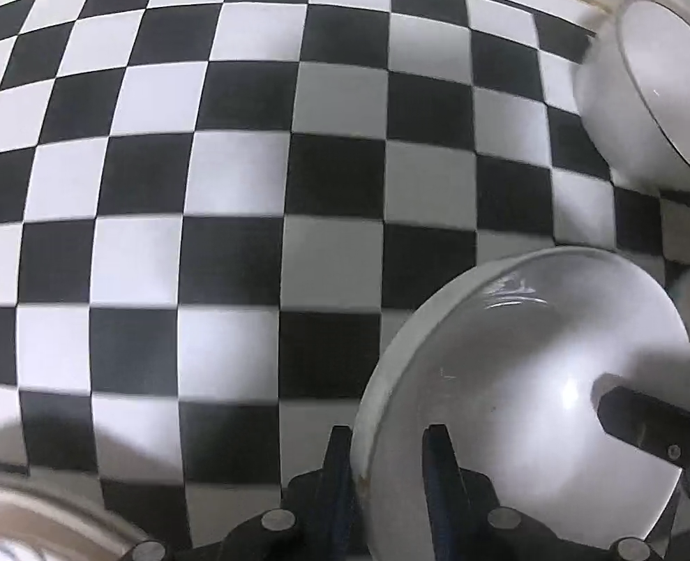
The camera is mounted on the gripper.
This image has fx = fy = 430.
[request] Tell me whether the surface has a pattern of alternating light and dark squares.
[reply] Yes, it does
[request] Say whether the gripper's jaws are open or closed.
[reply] Open
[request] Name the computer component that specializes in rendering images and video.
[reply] The graphics card (GPU)
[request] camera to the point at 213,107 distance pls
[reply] about 7.0 inches
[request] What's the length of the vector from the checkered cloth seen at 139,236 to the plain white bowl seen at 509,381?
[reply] about 6.4 inches
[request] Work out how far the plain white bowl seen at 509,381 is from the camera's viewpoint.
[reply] about 5.8 inches
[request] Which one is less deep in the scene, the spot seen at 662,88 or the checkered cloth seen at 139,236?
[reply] the checkered cloth
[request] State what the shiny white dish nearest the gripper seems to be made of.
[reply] Glazed ceramic, it seems
